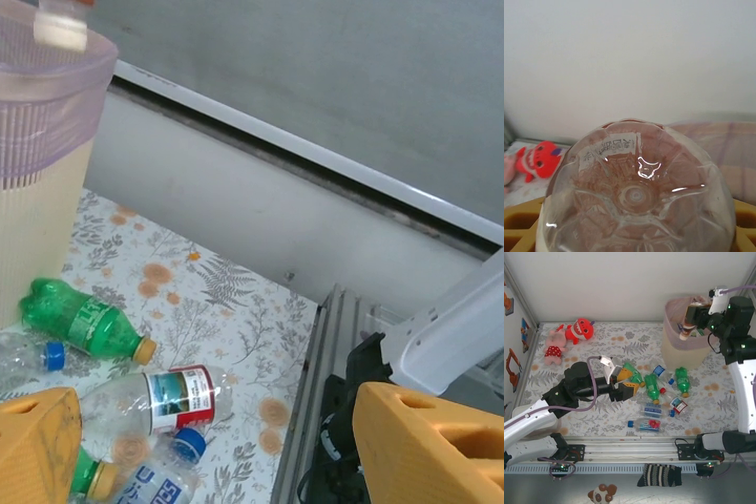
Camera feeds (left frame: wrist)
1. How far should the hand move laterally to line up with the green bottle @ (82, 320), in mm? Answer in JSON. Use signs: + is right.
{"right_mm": -145}
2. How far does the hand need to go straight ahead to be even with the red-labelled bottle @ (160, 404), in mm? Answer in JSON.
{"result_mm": 226}
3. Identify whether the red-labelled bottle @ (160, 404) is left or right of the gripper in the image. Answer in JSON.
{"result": "left"}
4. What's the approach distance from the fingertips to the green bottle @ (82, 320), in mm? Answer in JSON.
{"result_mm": 308}
